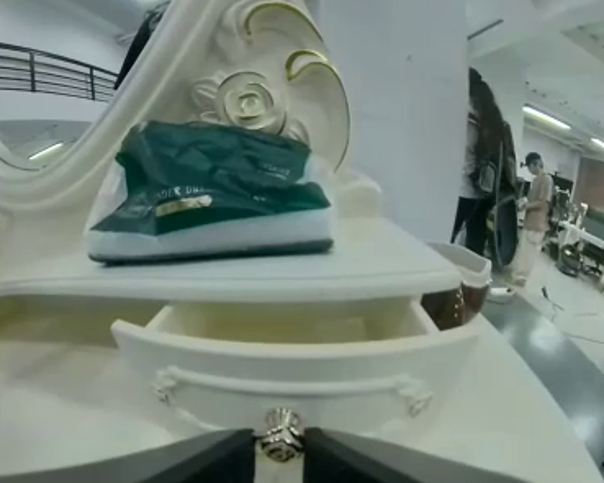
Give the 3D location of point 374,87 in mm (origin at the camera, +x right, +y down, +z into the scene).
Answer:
(72, -156, 240)

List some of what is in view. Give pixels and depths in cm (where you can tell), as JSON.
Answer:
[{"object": "raised shelf", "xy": [71, 290], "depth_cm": 12.7}, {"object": "small metal drawer knob", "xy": [280, 436]}]

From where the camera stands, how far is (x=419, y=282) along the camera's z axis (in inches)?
4.96

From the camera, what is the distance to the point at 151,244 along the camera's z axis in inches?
4.99

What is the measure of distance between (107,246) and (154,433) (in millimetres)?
129

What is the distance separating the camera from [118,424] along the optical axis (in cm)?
11.2

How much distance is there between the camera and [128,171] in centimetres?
15.8

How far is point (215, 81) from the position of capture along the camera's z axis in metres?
0.204

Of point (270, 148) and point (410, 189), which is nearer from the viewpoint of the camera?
point (270, 148)

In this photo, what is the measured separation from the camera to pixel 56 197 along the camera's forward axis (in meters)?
0.212

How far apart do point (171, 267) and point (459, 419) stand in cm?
21.2

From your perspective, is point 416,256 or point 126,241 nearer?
point 126,241

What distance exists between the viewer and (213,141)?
0.534ft

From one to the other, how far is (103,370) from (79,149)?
22.5 centimetres

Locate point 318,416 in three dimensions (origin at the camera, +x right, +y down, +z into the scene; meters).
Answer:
(0.010, 0.081, 0.096)

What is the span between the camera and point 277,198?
0.140 metres

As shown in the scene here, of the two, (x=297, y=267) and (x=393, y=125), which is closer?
(x=297, y=267)

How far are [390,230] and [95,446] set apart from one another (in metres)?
0.280
